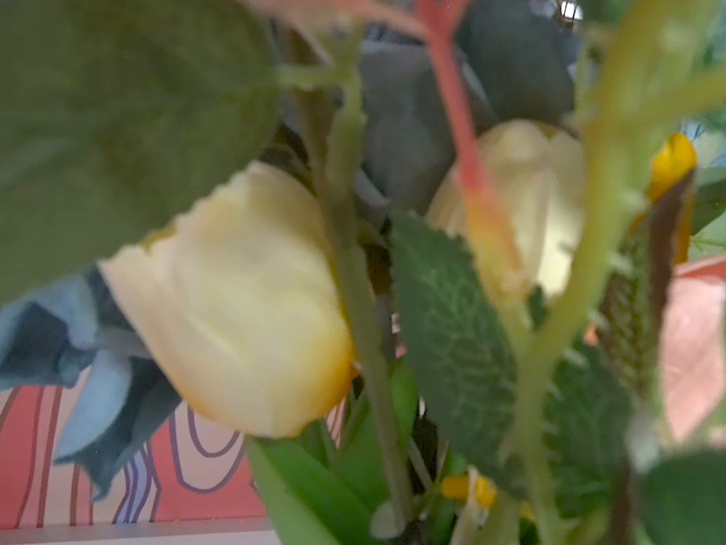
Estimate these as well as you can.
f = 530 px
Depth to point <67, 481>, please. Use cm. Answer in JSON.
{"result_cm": 51.4}
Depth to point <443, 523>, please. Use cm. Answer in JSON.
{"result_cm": 10.3}
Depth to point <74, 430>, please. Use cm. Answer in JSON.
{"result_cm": 10.6}
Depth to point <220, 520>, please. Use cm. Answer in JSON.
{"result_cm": 51.8}
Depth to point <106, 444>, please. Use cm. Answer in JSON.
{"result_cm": 10.9}
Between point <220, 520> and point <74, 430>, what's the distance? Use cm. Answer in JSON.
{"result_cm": 45.3}
